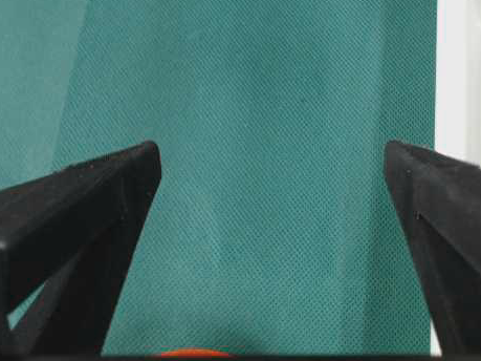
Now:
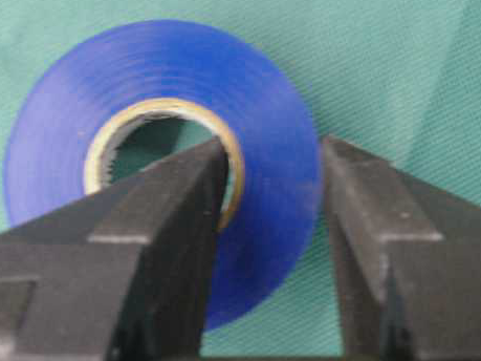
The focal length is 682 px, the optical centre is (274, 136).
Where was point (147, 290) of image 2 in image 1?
on the gripper
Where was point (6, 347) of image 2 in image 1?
moved
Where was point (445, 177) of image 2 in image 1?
hidden
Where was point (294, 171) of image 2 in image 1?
out of view
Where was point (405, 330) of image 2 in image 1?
on the gripper
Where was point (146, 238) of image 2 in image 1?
on the gripper
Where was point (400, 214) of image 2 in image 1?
on the gripper
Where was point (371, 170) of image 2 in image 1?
on the gripper
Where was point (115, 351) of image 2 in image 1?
on the gripper
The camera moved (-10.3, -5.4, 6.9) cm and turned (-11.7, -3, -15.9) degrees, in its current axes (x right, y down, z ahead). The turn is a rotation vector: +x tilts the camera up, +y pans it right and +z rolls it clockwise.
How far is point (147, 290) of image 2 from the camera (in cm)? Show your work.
Same point in image 1: it moves with the camera, so can't triangulate
Depth by eye ≈ 8.7 cm
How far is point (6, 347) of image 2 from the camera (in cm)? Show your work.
Same point in image 1: it moved, so can't triangulate
Depth by eye ≈ 7.9 cm
